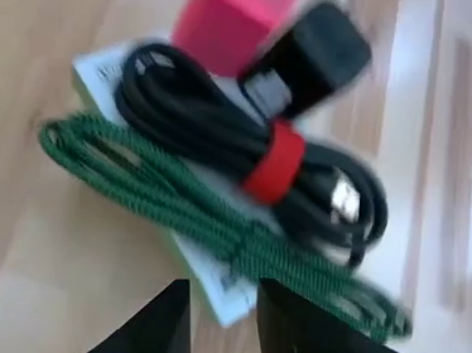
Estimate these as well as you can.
[request] how wide the black plug near x=316, y=59 is?
[reply] 1 inch, roughly.
[request] what is distance of the black plug near x=316, y=59 to the camera
[reply] Depth: 6 inches.
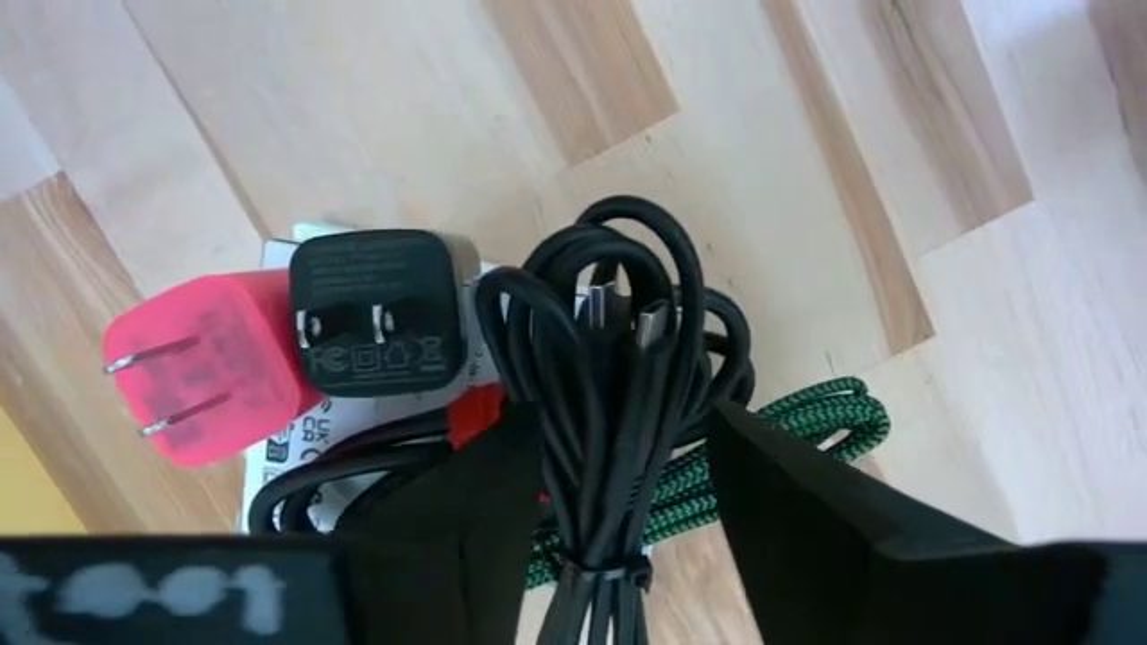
[request] what is distance of the pink-red plug near x=201, y=352 to the camera
[reply] Depth: 4 inches.
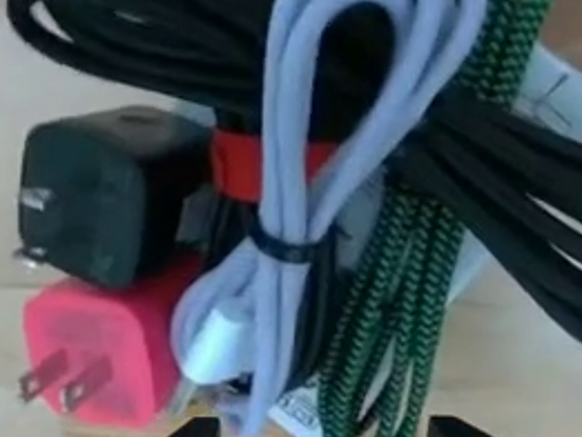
[request] what is distance of the black plug block near x=112, y=163 to the camera
[reply] Depth: 6 inches.
